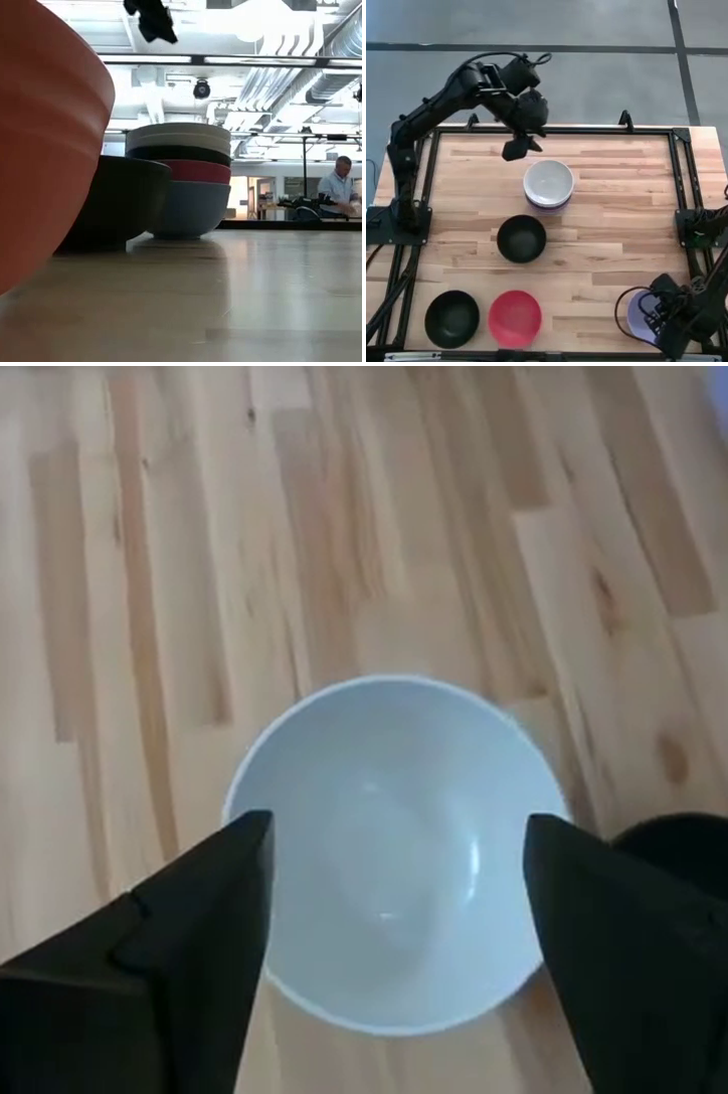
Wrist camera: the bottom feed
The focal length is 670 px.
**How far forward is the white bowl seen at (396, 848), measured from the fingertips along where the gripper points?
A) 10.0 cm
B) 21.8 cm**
B

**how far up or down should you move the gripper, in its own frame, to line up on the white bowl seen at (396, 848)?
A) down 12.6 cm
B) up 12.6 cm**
A

